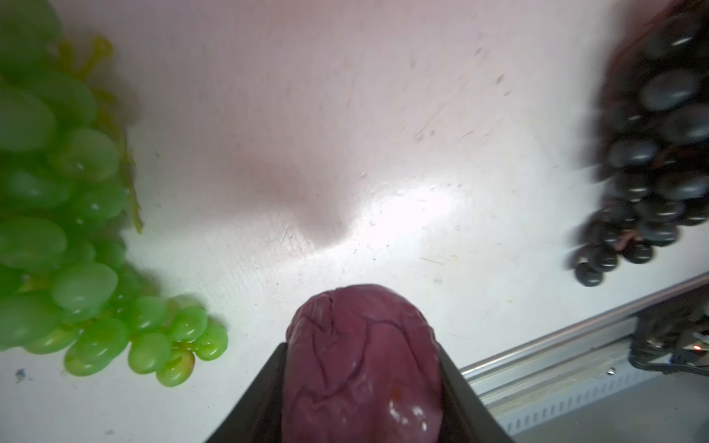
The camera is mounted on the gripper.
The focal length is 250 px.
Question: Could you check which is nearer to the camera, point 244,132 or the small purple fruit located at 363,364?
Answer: The small purple fruit located at 363,364, by the look of it.

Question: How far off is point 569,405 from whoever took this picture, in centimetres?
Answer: Roughly 28.4 centimetres.

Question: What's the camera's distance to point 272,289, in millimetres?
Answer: I'd estimate 162 millimetres.

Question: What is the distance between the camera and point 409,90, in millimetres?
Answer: I'd say 134 millimetres.

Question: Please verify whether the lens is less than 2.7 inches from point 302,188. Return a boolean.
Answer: false

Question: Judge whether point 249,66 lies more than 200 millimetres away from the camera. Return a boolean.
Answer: false

